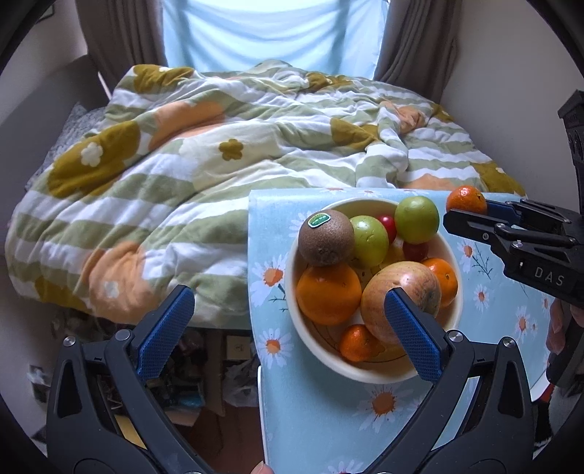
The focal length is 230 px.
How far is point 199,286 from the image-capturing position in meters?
0.386

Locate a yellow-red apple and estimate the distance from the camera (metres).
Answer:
[378, 298], 0.149 metres

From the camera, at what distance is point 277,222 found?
0.884 ft

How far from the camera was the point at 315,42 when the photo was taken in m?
1.018

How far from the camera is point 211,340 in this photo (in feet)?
2.006

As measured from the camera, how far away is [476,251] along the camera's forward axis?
0.258 m

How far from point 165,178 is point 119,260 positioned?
0.758 ft

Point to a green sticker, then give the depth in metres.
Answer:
(319, 220), 0.185 metres

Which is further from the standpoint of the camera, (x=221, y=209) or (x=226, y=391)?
(x=226, y=391)

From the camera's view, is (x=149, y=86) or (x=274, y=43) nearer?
(x=149, y=86)

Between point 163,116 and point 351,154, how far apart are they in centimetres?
57.3

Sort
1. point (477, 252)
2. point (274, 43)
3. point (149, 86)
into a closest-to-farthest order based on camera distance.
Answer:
1. point (477, 252)
2. point (149, 86)
3. point (274, 43)

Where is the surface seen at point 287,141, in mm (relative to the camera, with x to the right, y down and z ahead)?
(-10, -233, 616)

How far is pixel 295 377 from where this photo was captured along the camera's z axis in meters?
0.174

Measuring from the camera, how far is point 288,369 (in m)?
0.178

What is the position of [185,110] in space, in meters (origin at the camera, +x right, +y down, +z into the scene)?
(-0.318, -0.341, 0.566)

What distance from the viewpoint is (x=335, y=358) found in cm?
16.4

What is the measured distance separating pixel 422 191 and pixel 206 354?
28.42 inches

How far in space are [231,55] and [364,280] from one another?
1390 mm
